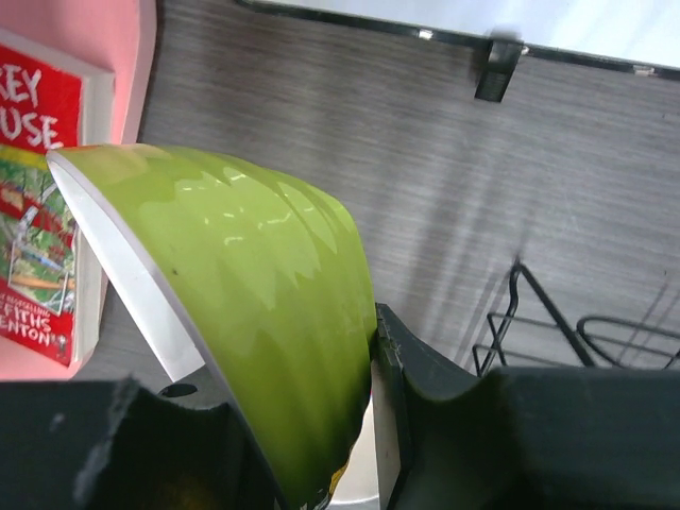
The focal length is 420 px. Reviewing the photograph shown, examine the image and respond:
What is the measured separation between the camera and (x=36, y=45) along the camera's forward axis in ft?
0.651

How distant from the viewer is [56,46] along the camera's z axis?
0.655ft

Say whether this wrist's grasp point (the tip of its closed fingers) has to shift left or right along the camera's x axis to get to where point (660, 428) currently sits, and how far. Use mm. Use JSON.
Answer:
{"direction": "right", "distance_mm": 28}

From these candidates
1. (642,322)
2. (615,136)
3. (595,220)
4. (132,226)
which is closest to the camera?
(132,226)

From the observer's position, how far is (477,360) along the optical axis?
29.4 centimetres

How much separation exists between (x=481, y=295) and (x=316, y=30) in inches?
7.32

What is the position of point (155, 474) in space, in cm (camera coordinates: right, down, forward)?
(-1.3, 1.5, 2.9)

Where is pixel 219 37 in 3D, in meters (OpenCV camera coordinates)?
(-0.067, -0.120, 0.226)

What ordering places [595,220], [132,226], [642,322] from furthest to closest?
[642,322] > [595,220] > [132,226]

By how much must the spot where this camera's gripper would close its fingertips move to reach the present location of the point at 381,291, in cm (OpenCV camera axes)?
(3.1, 0.5, 13.1)

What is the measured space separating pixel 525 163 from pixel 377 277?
11.2 cm

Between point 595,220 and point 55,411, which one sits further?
point 595,220

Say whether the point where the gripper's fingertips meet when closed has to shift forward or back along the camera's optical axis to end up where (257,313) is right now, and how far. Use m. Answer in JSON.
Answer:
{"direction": "back", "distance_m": 0.078}

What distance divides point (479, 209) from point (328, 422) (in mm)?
195

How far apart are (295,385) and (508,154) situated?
0.658 ft

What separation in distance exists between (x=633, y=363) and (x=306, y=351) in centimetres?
28.6

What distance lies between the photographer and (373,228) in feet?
0.860

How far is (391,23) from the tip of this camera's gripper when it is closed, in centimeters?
12.7

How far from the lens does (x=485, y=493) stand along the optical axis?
0.095 ft

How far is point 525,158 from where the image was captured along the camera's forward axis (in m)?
0.229

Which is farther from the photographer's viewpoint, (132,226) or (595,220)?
(595,220)

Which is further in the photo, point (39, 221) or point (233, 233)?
point (39, 221)

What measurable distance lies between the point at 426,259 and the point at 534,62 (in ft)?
0.404

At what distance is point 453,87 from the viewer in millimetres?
219

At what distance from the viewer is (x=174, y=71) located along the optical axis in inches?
9.36

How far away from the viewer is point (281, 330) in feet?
0.246

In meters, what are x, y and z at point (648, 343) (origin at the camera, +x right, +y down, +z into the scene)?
(0.199, 0.056, 0.267)
